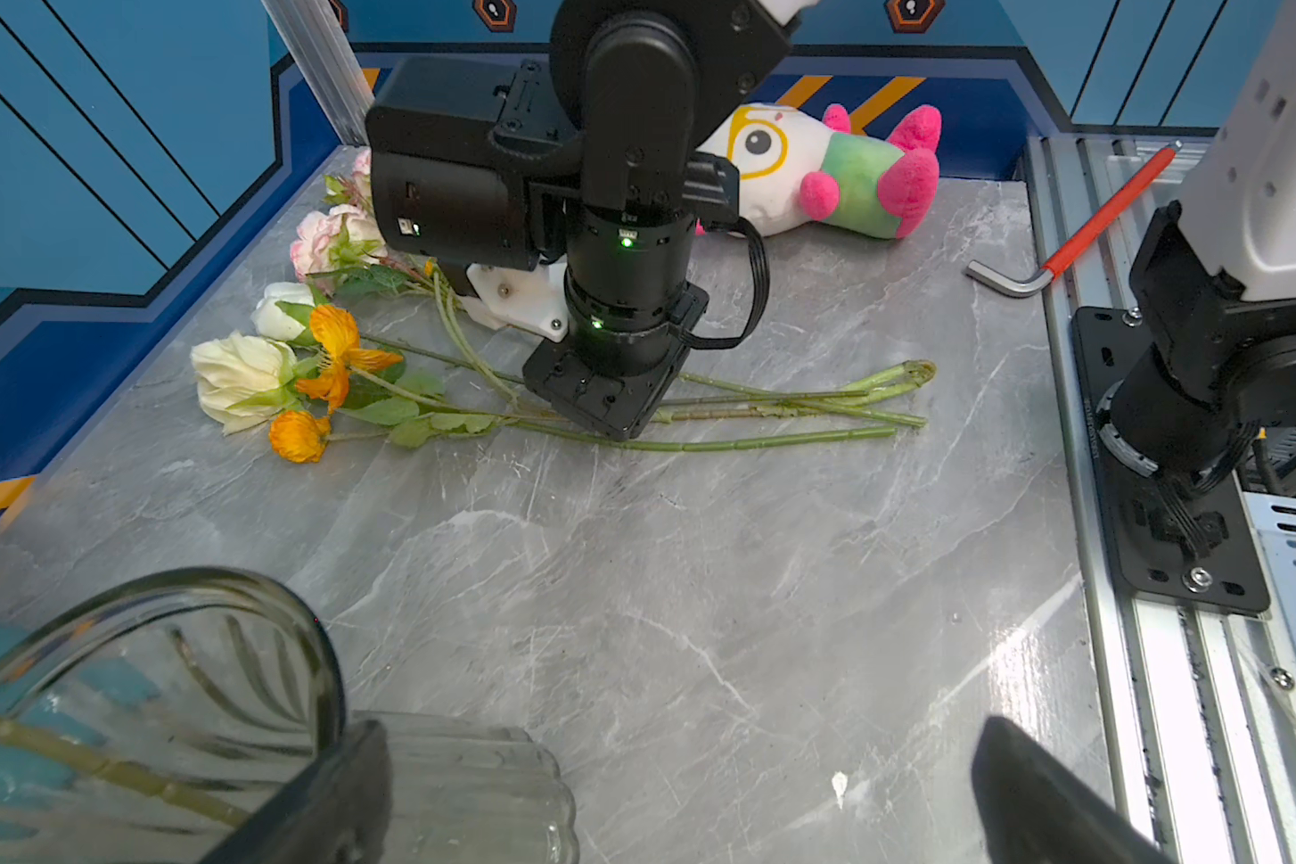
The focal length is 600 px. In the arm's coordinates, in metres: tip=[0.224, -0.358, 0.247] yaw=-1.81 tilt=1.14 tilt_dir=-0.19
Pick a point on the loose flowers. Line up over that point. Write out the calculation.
Loose flowers: pixel (340, 350)
Spot straight below the gripper: (733, 860)
Gap right in the image ≈ -0.242 m
Gap up in the image ≈ 0.258 m
Image right, in the arm's axes = (cos(yaw), sin(yaw)) = (cos(-1.81), sin(-1.81)) = (-0.237, -0.972)
Image up, in the arm's axes = (-sin(yaw), cos(yaw)) = (0.972, -0.237)
Move = gap right * image right + gap up * image up = -0.242 * (-0.237, -0.972) + 0.258 * (0.972, -0.237) = (0.308, 0.174) m
Goal = tip + move = (0.224, -0.358) + (0.308, 0.174) = (0.532, -0.184) m
Distance to move = sqrt(0.308^2 + 0.174^2) = 0.354 m
Lined up to begin with (within 0.02 m)? 0.354 >= 0.02, so no
